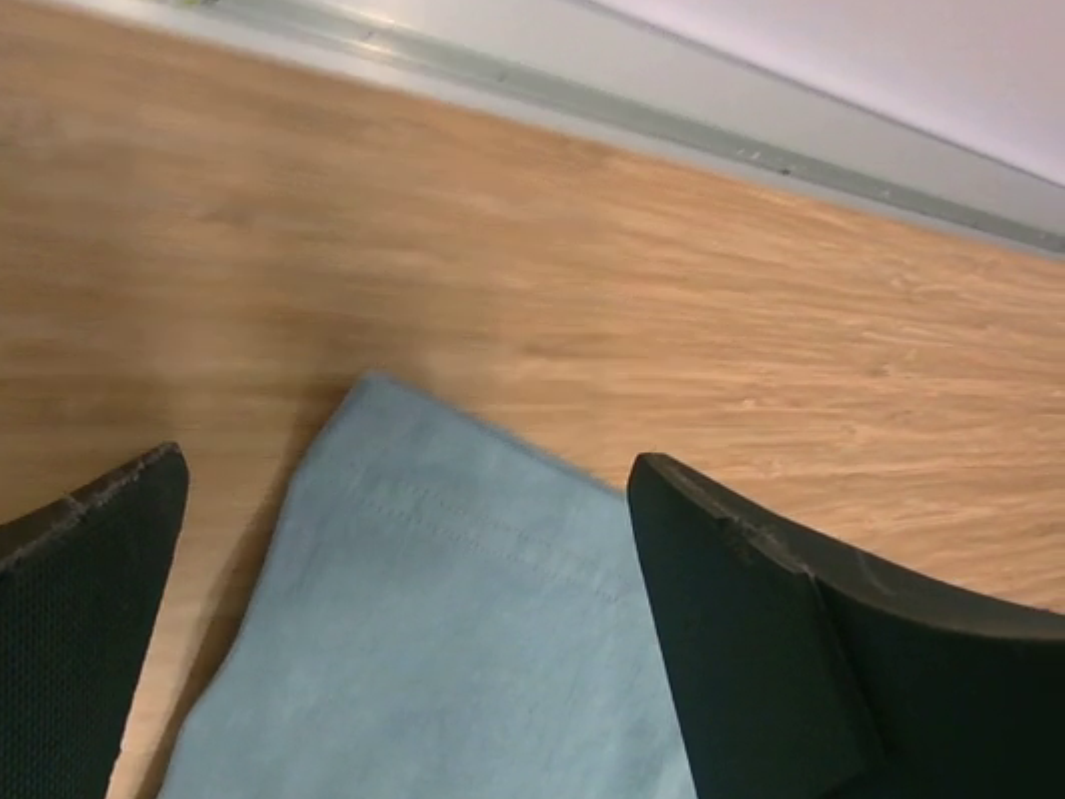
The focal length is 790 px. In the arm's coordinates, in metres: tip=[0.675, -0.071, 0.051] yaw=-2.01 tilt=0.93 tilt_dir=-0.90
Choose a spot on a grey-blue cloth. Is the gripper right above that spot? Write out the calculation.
Grey-blue cloth: pixel (445, 671)
Where the gripper would land: (349, 437)
Gap right in the picture ~ 0.026 m
Gap up in the picture ~ -0.061 m
Picture right, in the arm's axes = (cos(yaw), sin(yaw)) = (cos(-2.01), sin(-2.01)) = (-0.425, -0.905)
Picture up, in the arm's axes = (-sin(yaw), cos(yaw)) = (0.905, -0.425)
Move = gap right * picture right + gap up * picture up = 0.026 * (-0.425, -0.905) + (-0.061) * (0.905, -0.425) = (-0.066, 0.002) m
New position = tip + move = (0.675, -0.071) + (-0.066, 0.002) = (0.609, -0.069) m
Distance to move = sqrt((-0.066)**2 + 0.002**2) = 0.066 m
Lined up (within 0.02 m)? 0.066 >= 0.02, so no
